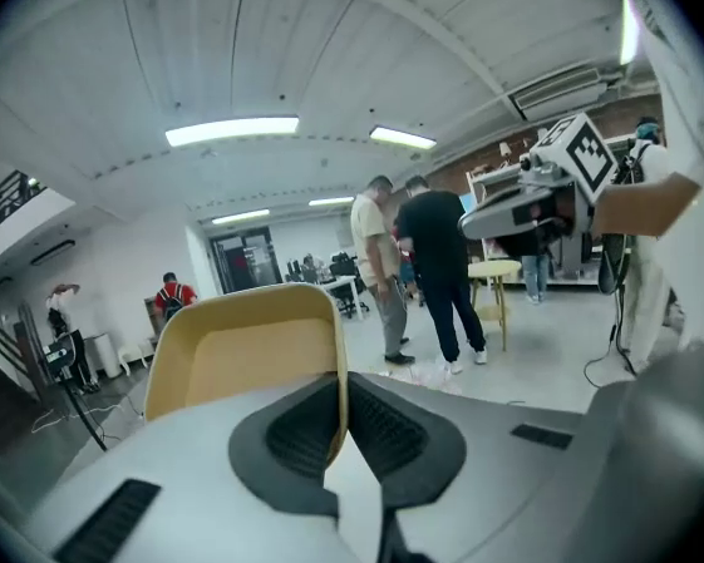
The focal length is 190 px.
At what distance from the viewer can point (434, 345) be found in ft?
6.509

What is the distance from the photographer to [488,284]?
115.56 inches

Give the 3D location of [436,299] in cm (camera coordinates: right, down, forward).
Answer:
(62.9, 13.2, 136.9)

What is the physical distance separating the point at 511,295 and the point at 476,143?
2820 millimetres

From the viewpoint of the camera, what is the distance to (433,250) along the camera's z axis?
1263 mm

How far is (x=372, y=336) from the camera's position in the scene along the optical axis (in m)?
2.586

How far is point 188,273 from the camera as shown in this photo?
2.574 meters

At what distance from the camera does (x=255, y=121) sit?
4.015ft

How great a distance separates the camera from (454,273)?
127.1 cm

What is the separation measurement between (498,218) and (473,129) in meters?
4.087

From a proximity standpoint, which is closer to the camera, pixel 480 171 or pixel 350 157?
pixel 480 171

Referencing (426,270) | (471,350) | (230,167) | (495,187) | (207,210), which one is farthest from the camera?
(207,210)

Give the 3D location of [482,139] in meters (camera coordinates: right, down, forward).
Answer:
(2.466, -2.599, 2.660)

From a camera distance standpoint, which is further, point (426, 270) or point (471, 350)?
point (471, 350)

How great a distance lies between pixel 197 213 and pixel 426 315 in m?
4.877

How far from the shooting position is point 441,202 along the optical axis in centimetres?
118.3

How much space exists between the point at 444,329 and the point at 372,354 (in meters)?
0.998

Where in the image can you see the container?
[236, 349]
